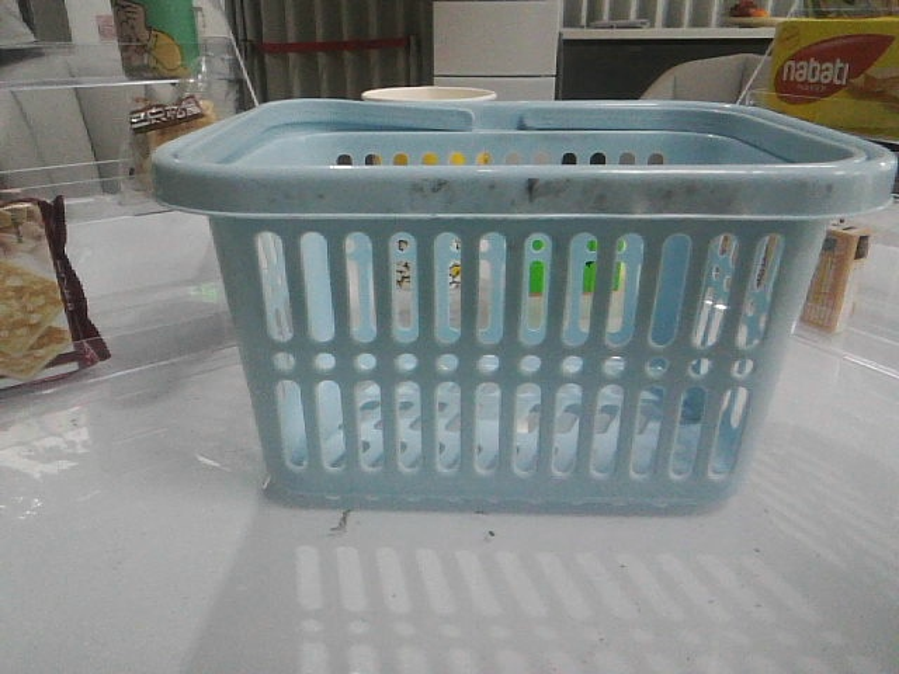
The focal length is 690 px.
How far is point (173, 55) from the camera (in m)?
0.595
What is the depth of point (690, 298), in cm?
29.9
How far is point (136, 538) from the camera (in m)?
0.343
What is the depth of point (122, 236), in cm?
82.7
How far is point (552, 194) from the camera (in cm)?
26.1
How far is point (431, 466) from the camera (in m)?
0.346
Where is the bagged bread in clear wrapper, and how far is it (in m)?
(155, 121), 0.544 m
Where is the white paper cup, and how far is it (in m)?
(422, 93), 0.681 m
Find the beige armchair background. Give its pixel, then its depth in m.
(732, 79), 1.630 m
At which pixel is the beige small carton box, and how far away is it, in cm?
(849, 243), 52.2 cm
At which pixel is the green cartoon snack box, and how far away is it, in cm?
(156, 40), 58.6 cm
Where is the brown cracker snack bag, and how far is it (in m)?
(47, 325), 0.471 m
